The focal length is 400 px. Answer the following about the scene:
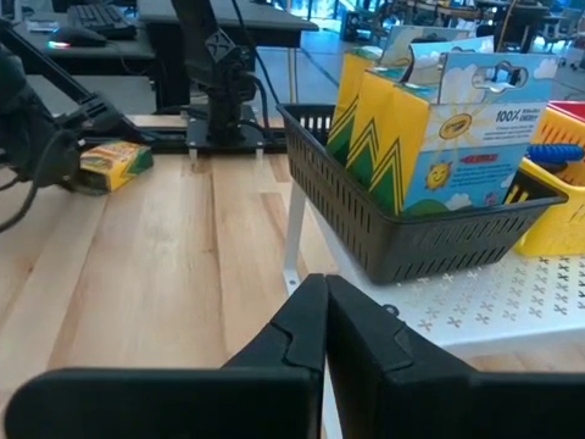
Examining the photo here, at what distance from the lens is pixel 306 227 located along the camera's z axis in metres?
0.503

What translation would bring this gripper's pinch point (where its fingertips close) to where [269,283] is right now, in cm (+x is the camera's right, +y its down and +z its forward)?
(-3.4, 4.7, 30.0)

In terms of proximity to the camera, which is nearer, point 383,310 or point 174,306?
point 383,310

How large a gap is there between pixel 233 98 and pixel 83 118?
0.236m

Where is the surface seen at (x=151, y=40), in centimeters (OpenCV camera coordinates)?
(-35.4, -44.8, 99.4)

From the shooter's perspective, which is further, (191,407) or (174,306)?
(174,306)

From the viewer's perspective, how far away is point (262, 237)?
0.476 meters

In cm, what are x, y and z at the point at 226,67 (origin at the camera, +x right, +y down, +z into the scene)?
(-9.9, -22.5, 58.8)

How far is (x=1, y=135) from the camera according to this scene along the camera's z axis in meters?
0.402

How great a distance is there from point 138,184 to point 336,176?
0.420 m

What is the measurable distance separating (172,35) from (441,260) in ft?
3.252

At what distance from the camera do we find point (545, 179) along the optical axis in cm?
21.1

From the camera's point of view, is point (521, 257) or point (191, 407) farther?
point (521, 257)

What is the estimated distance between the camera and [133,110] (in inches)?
40.57

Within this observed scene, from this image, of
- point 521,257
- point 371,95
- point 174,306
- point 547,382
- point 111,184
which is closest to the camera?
point 547,382

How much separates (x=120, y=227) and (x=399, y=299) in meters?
0.370

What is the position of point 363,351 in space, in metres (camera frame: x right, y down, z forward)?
(0.012, 0.023, 0.067)

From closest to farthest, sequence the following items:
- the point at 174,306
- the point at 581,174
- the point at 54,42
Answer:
the point at 581,174 < the point at 174,306 < the point at 54,42

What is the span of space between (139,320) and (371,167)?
0.262m

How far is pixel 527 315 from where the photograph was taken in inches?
7.98

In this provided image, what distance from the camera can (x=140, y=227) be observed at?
47.0 cm

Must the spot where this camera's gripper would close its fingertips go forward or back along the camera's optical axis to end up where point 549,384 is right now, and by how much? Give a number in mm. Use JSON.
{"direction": "back", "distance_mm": 74}

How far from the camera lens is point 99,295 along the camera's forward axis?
1.222ft

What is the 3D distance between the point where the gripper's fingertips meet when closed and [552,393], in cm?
7.6

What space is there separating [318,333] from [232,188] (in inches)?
20.01

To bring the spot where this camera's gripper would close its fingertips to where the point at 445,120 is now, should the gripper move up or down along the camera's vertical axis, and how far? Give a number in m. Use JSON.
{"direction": "up", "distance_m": 0.060}

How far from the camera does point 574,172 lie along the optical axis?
0.999 ft
